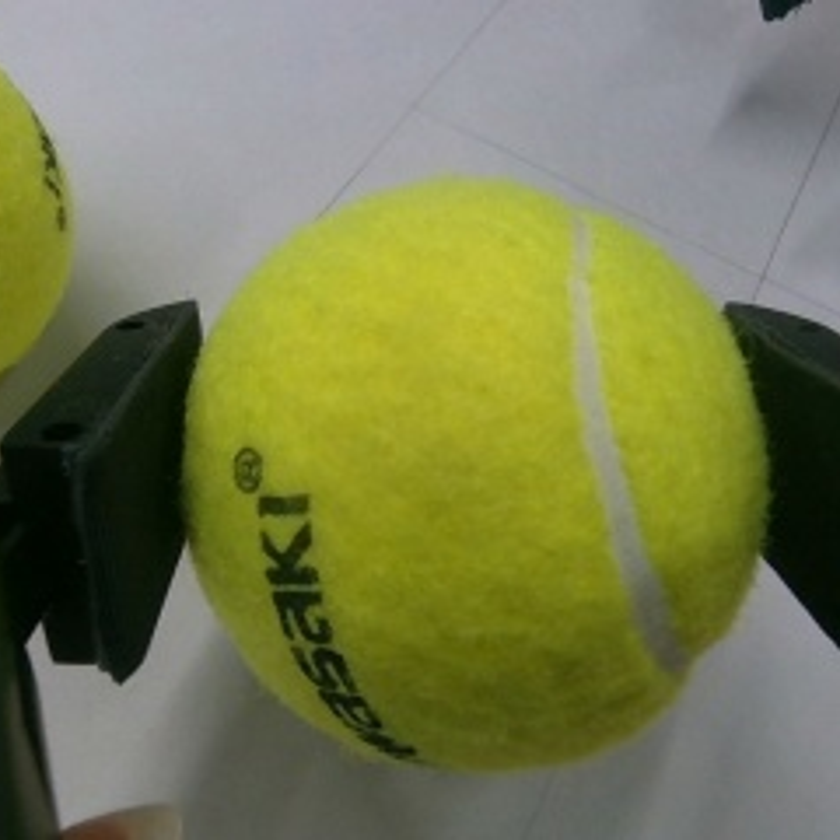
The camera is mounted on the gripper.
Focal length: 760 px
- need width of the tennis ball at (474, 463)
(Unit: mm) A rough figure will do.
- 57 mm
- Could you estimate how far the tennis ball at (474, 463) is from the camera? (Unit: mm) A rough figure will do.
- 61 mm
